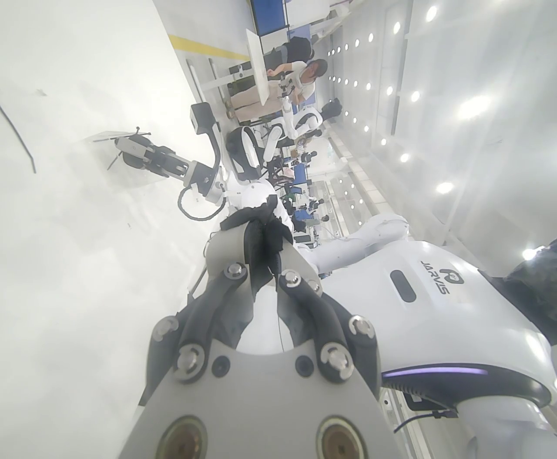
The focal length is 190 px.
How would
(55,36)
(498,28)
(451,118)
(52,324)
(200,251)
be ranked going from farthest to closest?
(451,118) > (498,28) > (200,251) > (55,36) > (52,324)

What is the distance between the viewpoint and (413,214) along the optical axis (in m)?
4.510

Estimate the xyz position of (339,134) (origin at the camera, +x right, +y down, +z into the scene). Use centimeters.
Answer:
(224.6, -295.9, 610.2)

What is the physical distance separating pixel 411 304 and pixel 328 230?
4.788 meters

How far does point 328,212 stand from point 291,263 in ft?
18.516

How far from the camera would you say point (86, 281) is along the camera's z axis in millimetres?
279

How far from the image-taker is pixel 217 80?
6.851 feet

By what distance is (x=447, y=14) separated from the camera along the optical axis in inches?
125.04

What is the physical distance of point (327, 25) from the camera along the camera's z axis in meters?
5.095

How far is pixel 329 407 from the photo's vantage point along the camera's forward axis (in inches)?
2.01

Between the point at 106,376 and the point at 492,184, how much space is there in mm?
4823

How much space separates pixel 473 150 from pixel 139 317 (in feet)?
16.010

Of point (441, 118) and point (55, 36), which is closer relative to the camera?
point (55, 36)

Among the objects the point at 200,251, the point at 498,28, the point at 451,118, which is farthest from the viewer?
the point at 451,118

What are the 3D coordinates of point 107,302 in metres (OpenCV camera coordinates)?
(-0.250, 0.116, 0.302)

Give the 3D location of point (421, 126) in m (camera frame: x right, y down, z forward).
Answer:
(3.191, -2.121, 4.039)

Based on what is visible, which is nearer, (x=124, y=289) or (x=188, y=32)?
(x=124, y=289)

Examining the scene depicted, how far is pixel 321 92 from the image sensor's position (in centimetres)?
590.8

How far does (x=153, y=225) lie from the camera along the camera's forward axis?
415mm

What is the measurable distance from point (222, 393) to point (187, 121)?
71.5 cm

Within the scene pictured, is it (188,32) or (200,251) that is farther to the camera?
(188,32)

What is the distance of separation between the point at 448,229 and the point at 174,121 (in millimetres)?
5155

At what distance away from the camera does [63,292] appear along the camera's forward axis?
253 millimetres
